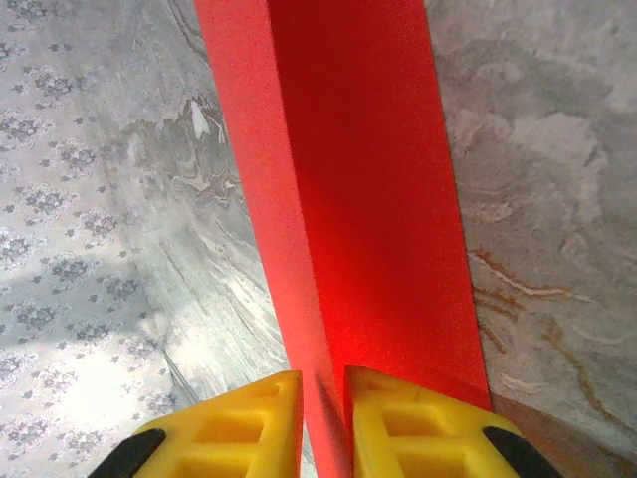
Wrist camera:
The surface at <204, 378> is how far from the camera? (Unit: millimeters) Answer: 418 millimeters
How far away from the viewer does the surface at <318, 139> sit? (Unit: millimeters) Answer: 74 millimeters
Tell me how far into the scene the surface at <66, 228> sits, measured from the camera. (Unit: millimeters) Answer: 625 millimeters
Find the depth of the surface at <497, 368>. (Unit: millimeters) Answer: 82 millimeters
I wonder if the surface at <183, 327> is further away from the camera than the surface at <84, 294>. Reply YES or NO. Answer: NO
From the camera, how far is the surface at <599, 107>? (Unit: millimeters) Answer: 53 millimeters
I'd like to know the distance between the surface at <84, 294> and the surface at <66, 228>. (Unit: millimeters) Answer: 112 millimeters
